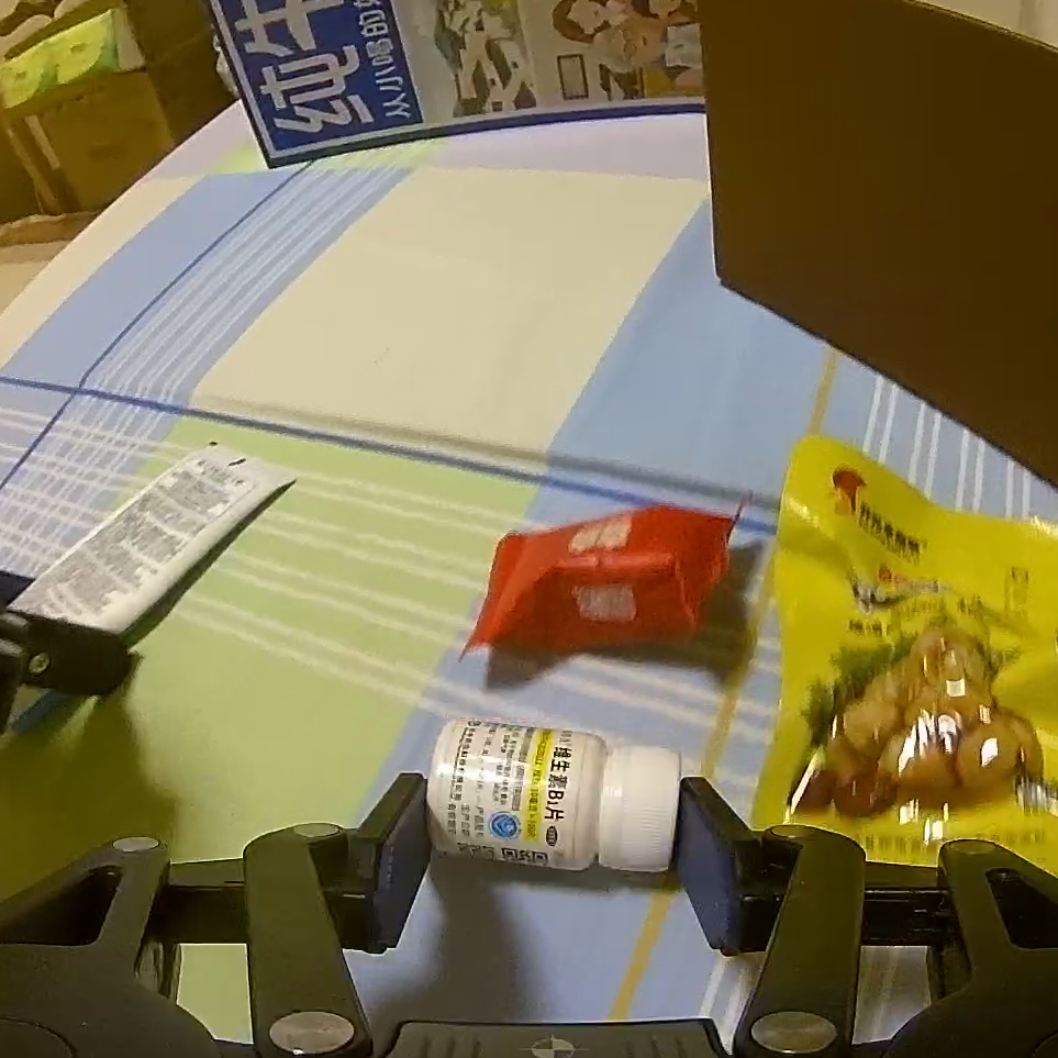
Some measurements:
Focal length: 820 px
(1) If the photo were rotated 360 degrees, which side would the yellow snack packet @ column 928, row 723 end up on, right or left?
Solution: right
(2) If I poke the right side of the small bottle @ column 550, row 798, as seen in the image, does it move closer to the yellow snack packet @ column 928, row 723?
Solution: no
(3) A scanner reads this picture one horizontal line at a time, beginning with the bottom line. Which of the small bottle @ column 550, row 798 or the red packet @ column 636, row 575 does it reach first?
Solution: the small bottle
